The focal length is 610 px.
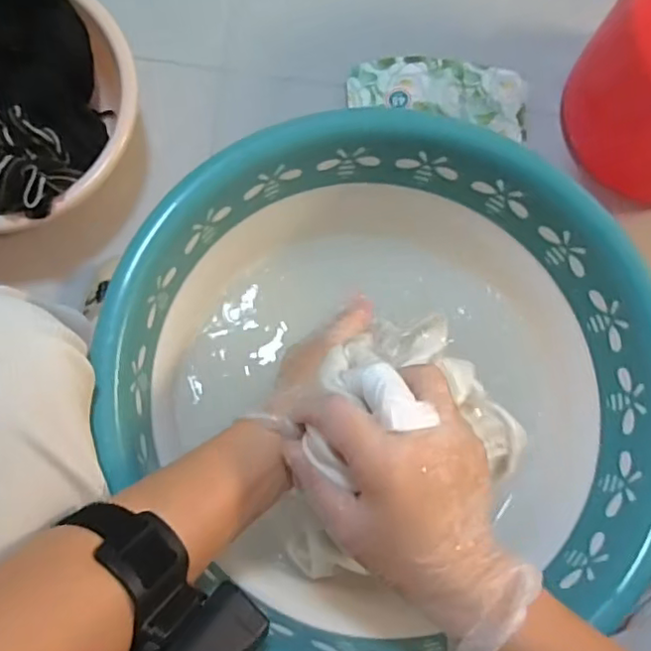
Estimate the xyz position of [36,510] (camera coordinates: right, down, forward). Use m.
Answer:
(-0.136, 0.087, 0.272)

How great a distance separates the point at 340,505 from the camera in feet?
1.024

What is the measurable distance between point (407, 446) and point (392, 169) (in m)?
0.232

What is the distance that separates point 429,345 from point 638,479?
167 millimetres

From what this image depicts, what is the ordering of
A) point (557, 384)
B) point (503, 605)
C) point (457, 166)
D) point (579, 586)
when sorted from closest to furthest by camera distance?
point (503, 605) → point (579, 586) → point (457, 166) → point (557, 384)

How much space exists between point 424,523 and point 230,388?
21.7 cm

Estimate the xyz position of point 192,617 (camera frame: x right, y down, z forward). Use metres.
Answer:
(-0.062, 0.135, 0.272)

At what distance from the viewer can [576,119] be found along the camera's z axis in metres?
0.869

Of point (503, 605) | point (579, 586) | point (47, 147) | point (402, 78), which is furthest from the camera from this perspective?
point (402, 78)

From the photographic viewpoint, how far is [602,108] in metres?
0.832

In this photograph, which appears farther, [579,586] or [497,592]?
[579,586]

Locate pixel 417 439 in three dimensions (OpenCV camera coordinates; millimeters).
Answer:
(44, 56, 301)

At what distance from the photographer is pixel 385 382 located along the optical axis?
0.313m

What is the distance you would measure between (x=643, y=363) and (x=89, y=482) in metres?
0.358

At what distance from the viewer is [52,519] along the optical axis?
0.277 metres

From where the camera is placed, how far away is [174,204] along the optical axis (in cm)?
38.4

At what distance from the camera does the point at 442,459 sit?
30.4 centimetres

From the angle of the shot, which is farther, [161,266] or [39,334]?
[161,266]

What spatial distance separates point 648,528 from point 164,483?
29.7 centimetres

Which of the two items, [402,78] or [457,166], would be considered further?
[402,78]

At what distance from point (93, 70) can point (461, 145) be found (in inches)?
21.54

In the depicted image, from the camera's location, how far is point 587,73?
840 millimetres

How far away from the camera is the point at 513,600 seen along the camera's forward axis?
0.954 ft
